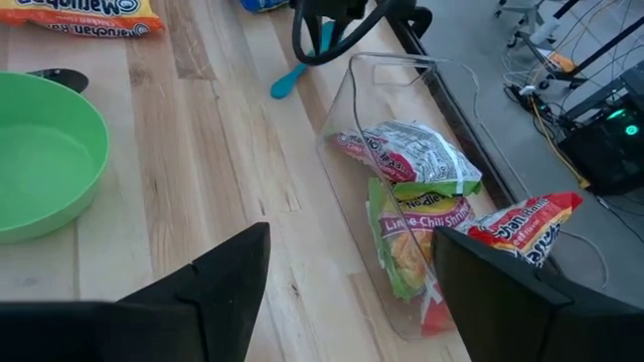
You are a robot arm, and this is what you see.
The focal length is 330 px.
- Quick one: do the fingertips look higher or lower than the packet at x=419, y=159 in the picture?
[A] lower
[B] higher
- A
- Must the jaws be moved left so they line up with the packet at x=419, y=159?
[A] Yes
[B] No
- B
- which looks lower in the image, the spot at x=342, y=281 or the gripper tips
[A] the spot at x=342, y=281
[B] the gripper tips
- A
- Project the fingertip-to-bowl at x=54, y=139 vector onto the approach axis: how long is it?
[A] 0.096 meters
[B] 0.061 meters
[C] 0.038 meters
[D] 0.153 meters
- D
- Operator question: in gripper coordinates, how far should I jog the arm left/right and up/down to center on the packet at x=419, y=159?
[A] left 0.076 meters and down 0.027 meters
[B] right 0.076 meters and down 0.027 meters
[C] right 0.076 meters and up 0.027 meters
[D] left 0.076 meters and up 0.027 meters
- B
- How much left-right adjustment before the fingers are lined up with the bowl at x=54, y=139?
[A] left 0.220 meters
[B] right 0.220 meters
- A
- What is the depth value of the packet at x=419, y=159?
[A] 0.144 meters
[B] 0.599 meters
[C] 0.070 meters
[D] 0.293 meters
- D
